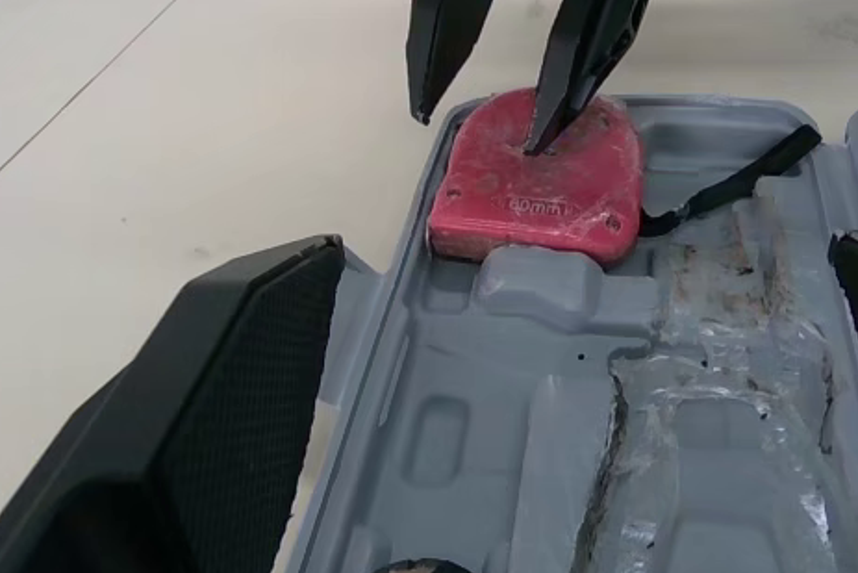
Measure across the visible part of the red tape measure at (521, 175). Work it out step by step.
Actual size: about 5.7 cm
Edges: (446, 173), (641, 179)
Size in pixels = sqrt((641 - 446)^2 + (179 - 173)^2) = 195 px
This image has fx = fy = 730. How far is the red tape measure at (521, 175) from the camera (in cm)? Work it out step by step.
Distance from the camera = focal length * actual size / size in pixels = 730 * 5.7 / 195 = 21.3 cm
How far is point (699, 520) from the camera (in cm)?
15.6
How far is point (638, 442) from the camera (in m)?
0.171
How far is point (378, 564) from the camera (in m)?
0.155
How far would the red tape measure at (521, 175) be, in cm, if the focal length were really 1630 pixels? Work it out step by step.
Distance from the camera = focal length * actual size / size in pixels = 1630 * 5.7 / 195 = 47.6 cm
